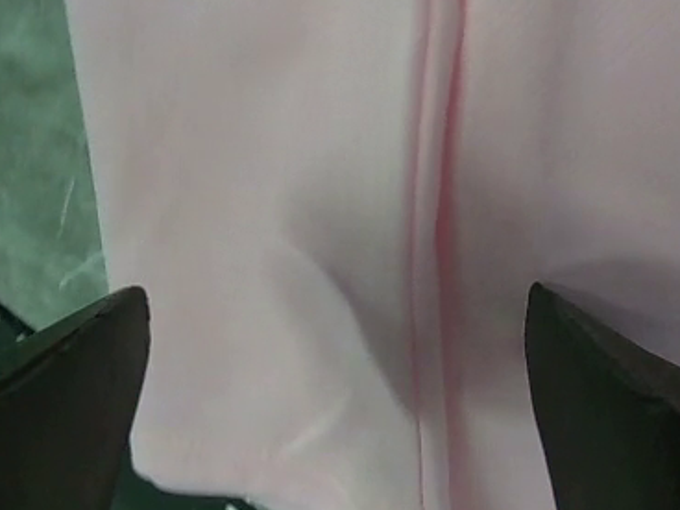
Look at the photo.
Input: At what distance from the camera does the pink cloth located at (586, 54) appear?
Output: 12.2 cm.
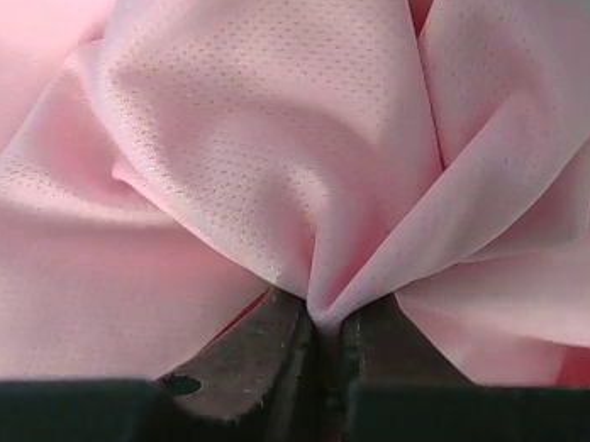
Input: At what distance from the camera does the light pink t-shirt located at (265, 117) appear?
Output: 11.2 cm.
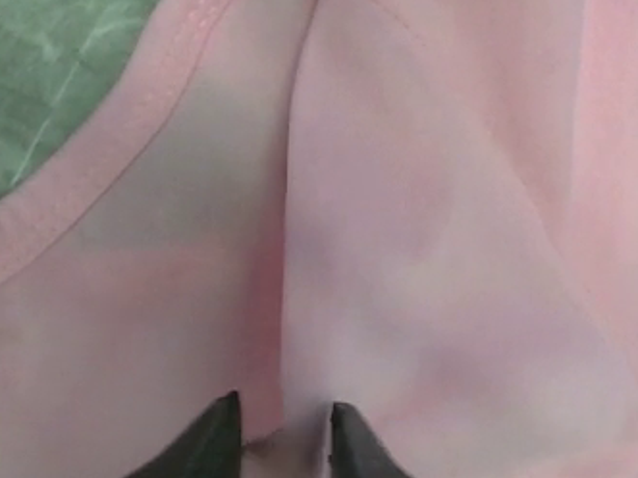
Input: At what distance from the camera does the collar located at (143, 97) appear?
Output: 17.6 cm.
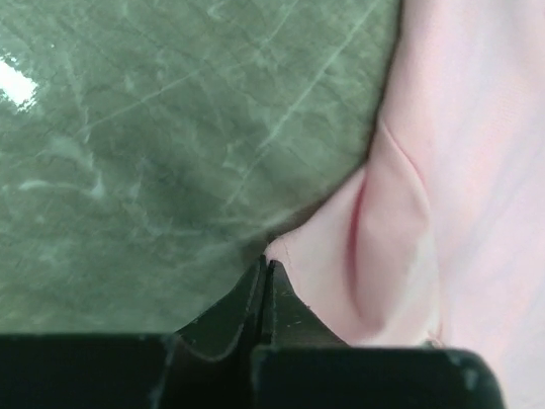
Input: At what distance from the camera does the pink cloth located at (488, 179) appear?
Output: 19.7 cm.
